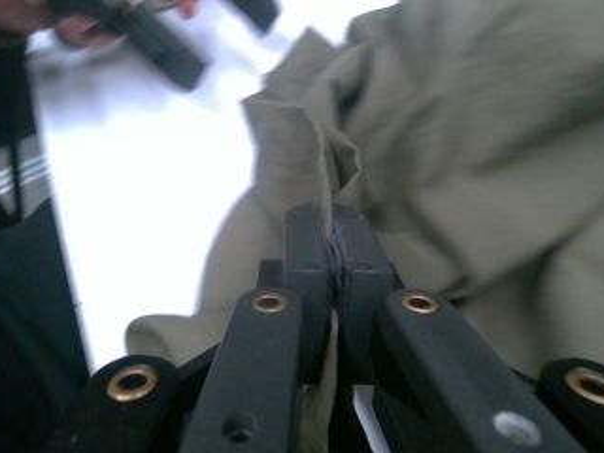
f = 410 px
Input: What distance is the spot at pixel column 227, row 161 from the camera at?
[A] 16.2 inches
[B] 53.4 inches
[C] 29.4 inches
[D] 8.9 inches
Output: D
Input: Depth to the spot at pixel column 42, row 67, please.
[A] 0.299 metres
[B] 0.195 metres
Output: A
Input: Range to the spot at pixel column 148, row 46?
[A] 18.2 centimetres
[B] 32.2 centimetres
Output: A
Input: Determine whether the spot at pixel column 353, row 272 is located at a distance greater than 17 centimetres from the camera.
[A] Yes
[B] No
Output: B
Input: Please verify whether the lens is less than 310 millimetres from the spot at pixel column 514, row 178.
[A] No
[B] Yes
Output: B
